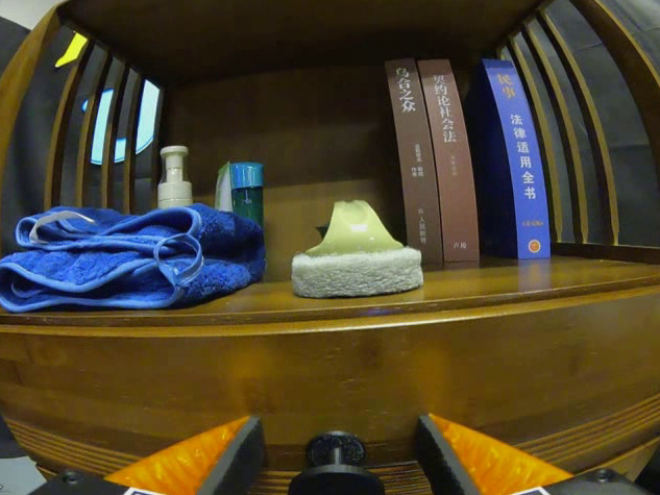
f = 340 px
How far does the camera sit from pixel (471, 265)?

about 28.6 centimetres

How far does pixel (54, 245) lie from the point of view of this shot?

about 17.4 centimetres

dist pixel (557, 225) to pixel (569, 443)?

about 29.6 centimetres

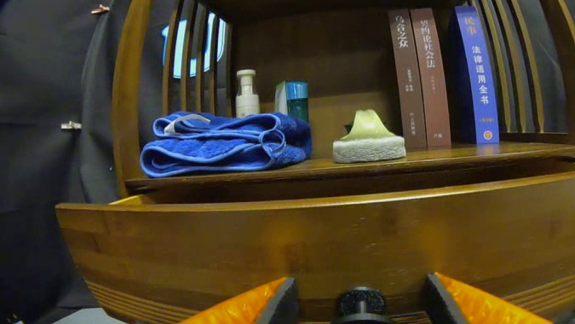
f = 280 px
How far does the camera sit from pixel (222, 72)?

about 60.3 centimetres

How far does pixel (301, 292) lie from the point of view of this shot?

about 14.1 centimetres

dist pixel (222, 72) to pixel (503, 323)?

about 66.2 centimetres

